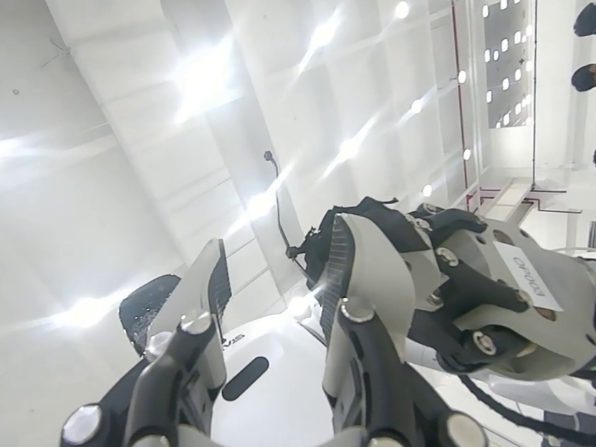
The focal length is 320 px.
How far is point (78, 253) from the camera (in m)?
4.465
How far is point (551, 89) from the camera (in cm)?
593.5
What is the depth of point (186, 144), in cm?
504.4
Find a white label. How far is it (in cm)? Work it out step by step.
Pixel: (514, 257)
Edge pixels: (504, 244), (548, 309)
Span in pixels = √((548 - 504)² + (309 - 244)²) = 78 px
Physical span ≈ 3.4 cm
Distance = focal length × physical span / span in pixels = 320 × 3.4 / 78 = 13.9 cm
